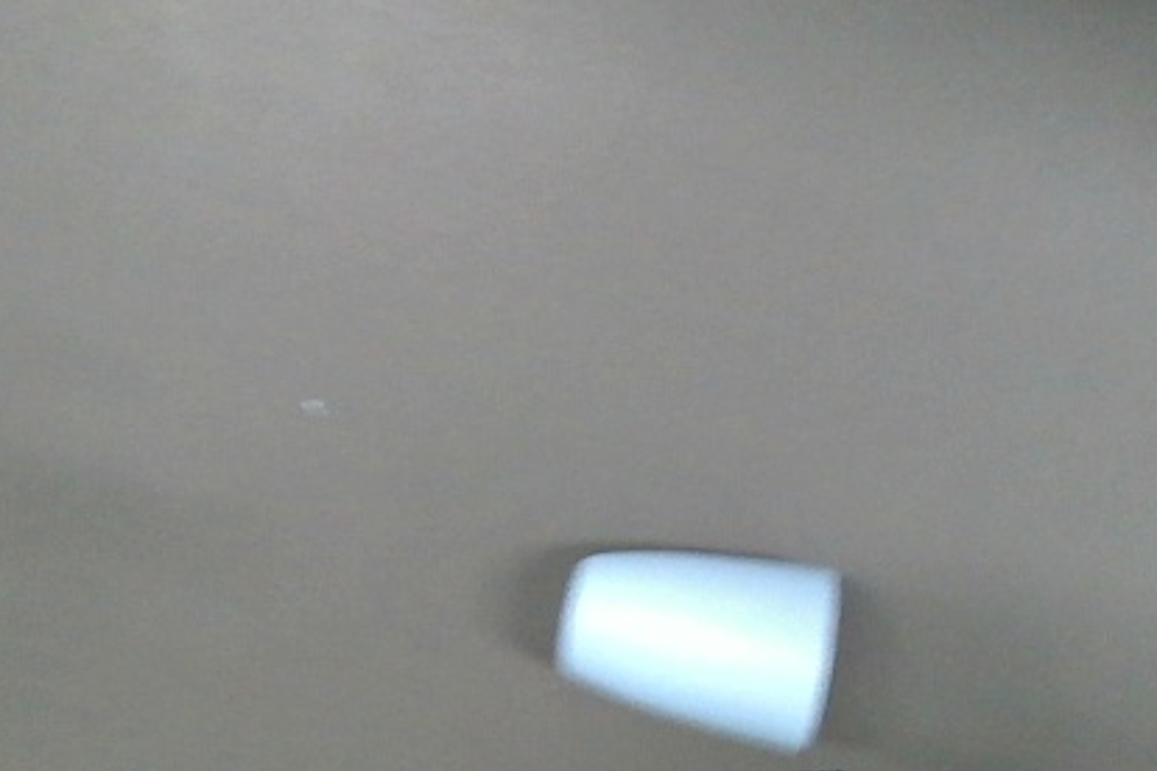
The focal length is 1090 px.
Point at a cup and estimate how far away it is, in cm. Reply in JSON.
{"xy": [702, 649], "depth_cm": 44.7}
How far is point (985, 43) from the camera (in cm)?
44.8
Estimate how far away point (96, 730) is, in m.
0.55
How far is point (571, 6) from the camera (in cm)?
46.3
